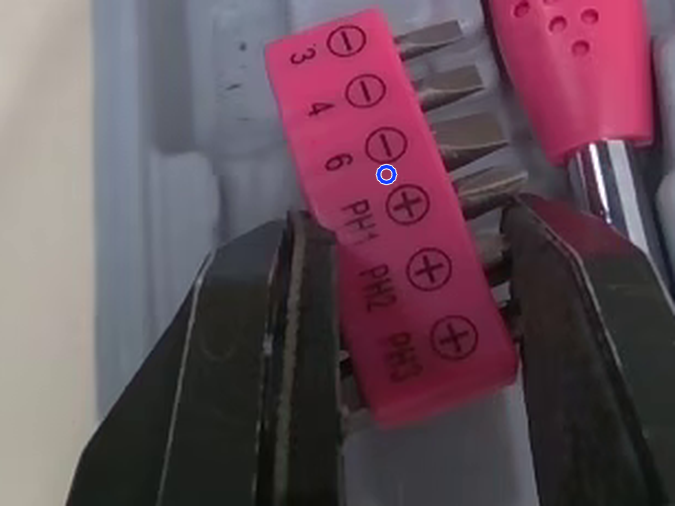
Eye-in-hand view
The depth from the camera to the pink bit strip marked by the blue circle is 10.0 cm.
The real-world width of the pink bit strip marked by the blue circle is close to 1.5 cm.
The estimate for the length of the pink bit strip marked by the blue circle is 4.8 cm.
